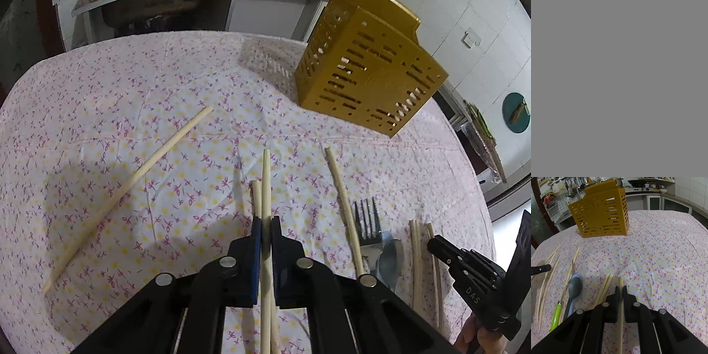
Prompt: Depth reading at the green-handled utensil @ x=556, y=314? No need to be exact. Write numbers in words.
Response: Four inches

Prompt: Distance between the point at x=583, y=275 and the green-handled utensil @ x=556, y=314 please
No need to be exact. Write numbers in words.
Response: Four inches

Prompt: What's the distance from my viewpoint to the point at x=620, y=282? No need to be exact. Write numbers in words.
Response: Five inches

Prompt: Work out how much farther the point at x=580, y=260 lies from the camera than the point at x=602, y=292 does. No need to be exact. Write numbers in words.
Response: Two inches

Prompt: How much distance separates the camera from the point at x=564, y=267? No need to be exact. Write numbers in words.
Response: Seven inches

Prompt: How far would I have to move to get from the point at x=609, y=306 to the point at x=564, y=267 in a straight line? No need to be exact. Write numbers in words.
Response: Seven inches

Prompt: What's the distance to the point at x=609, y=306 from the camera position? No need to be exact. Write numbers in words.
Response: Three inches

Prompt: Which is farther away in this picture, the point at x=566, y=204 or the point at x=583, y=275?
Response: The point at x=566, y=204

